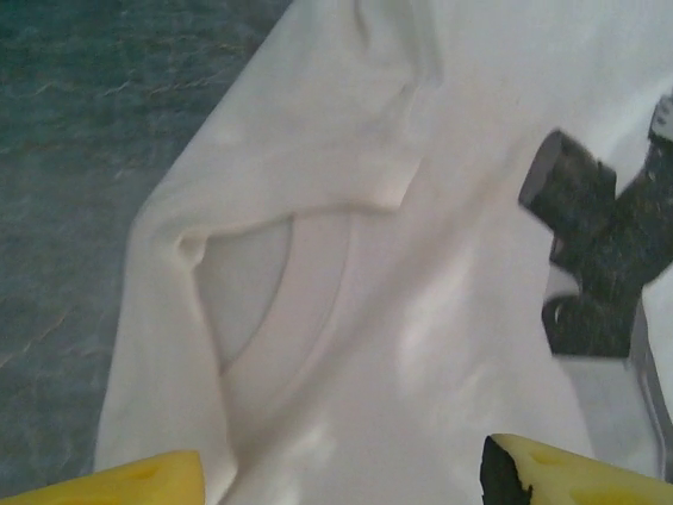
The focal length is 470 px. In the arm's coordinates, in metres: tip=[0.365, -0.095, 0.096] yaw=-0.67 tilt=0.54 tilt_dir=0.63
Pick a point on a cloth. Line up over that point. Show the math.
Cloth: pixel (376, 136)
Spot straight below the gripper: (308, 393)
Error right in the image ≈ 0.028 m
Error up in the image ≈ 0.100 m
Image right, in the arm's axes = (cos(yaw), sin(yaw)) = (cos(-0.67), sin(-0.67)) = (0.784, -0.621)
Image up, in the arm's axes = (-sin(yaw), cos(yaw)) = (0.621, 0.784)
Move = error right × image right + error up × image up = 0.028 × (0.784, -0.621) + 0.100 × (0.621, 0.784) = (0.084, 0.061) m
Goal = tip + move = (0.365, -0.095) + (0.084, 0.061) = (0.449, -0.034) m
Length of the move = √(0.084² + 0.061²) = 0.104 m
Already lined up (within 0.02 m)? 0.104 ≥ 0.02, so no
